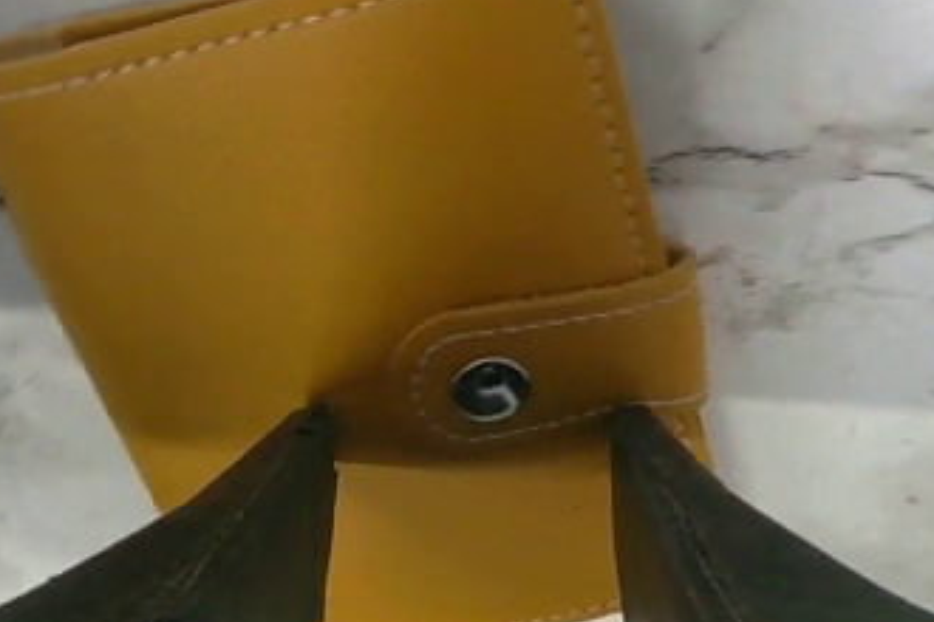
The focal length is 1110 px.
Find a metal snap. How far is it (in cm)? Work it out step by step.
Pixel: (493, 385)
Edges: (451, 390), (530, 390)
Size in pixels = 530 − 451 = 79 px
Actual size ≈ 1.0 cm
Depth = focal length × actual size ÷ size in pixels = 1110 × 1.0 ÷ 79 = 14.1 cm
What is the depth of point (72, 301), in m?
0.143
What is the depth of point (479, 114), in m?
0.126
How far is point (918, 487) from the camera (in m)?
0.162
